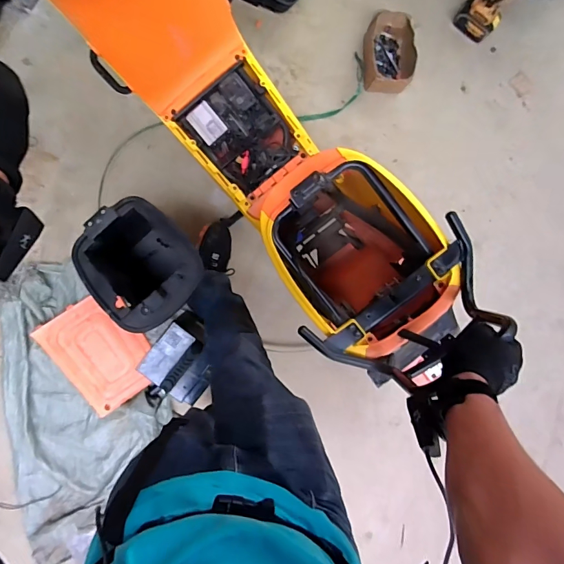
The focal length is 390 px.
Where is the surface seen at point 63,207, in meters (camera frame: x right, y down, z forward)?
(-0.729, -0.249, 1.266)

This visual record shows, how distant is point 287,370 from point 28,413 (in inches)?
32.48

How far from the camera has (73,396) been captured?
1.19 meters

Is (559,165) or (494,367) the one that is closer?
(494,367)

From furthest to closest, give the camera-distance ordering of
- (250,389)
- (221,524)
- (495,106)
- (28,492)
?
(495,106) > (28,492) > (250,389) > (221,524)

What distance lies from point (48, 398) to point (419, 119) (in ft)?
4.92

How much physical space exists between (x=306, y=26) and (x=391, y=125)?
416 millimetres

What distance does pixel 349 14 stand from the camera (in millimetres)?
1265

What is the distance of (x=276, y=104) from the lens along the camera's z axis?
0.98m

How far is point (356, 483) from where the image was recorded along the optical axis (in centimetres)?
133.5

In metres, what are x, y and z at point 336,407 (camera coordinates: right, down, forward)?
(0.184, 0.434, 1.341)

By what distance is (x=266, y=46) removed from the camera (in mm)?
1262

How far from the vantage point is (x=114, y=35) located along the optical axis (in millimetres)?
847

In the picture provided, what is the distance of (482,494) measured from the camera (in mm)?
310

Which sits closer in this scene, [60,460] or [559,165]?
[60,460]

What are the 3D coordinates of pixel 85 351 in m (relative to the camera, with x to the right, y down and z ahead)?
(-0.587, 0.208, 1.136)

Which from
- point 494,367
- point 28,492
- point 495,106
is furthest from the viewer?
point 495,106

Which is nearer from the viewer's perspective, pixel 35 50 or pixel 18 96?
pixel 18 96

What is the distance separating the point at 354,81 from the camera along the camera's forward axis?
1.26 metres

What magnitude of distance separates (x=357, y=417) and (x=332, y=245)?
627 millimetres

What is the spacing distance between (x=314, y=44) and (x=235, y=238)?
677 mm

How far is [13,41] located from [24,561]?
1.52 meters

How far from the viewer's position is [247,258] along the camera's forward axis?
1.24 metres
